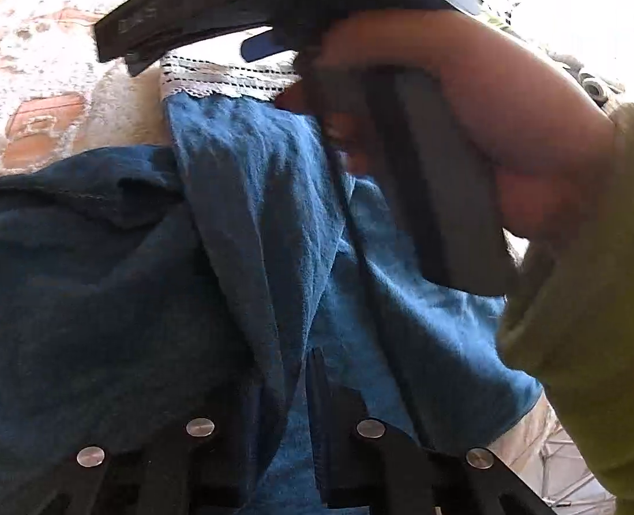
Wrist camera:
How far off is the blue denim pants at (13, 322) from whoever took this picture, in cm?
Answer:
Its depth is about 8.2 centimeters.
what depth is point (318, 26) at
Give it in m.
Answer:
Estimated at 0.087 meters.
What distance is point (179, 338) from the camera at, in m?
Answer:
Looks like 0.104 meters.
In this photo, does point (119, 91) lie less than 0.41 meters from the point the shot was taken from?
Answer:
Yes.
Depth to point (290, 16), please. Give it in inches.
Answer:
Its depth is about 3.5 inches.
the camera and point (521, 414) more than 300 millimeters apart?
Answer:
No.
